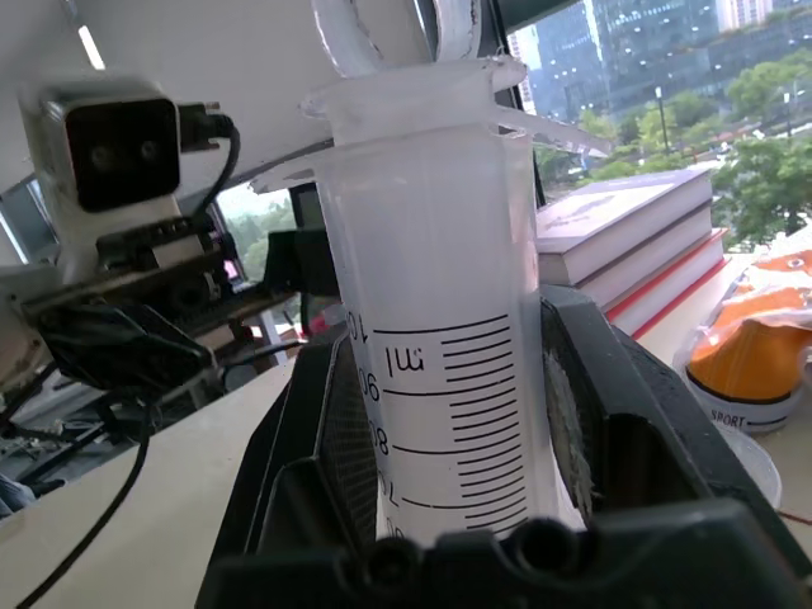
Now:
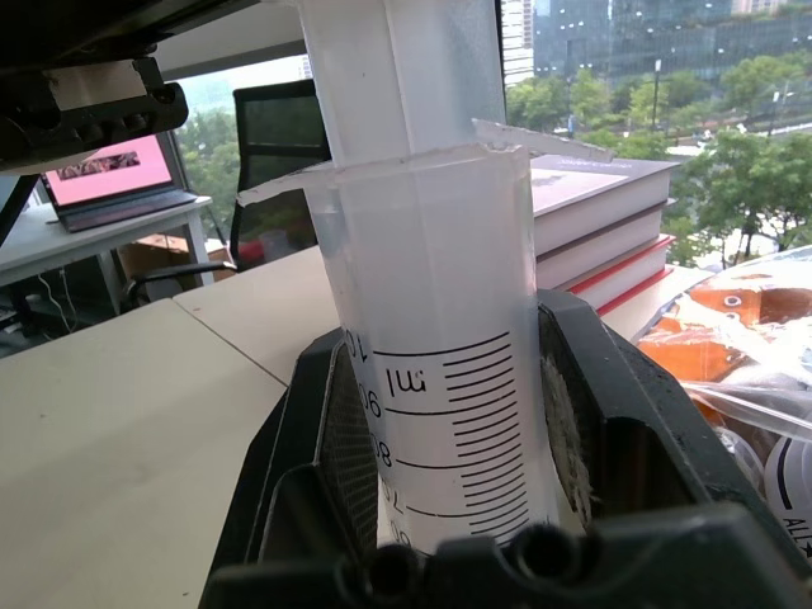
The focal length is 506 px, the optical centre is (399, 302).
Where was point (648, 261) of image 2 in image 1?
[707, 255]
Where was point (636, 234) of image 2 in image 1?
[690, 232]
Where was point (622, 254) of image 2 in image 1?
[678, 254]
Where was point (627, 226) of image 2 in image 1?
[678, 228]
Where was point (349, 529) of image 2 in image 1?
on the gripper
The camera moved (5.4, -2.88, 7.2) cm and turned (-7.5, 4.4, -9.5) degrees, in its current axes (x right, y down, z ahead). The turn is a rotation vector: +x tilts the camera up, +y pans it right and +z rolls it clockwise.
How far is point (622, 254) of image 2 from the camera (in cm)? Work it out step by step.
Same point in image 1: (678, 254)
Lens distortion: small
Without the rotation = (678, 254) rotated by (7.5, -4.4, 9.5) degrees = (642, 232)
Parallax in y = 232 - 254 = -22 px
Pixels from centre = 232 - 302 = -70 px
Depth = (focal length × move down - pixels from centre × move ahead) / parallax = (506 × (-2.88) - (-70) × 7.2) / (-22) = (-1457.28 - (-504)) / (-22) = -953.28 / (-22) = 43.3 cm
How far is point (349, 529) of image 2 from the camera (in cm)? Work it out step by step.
Same point in image 1: it moves with the camera, so can't triangulate
Depth ≈ 6.7 cm
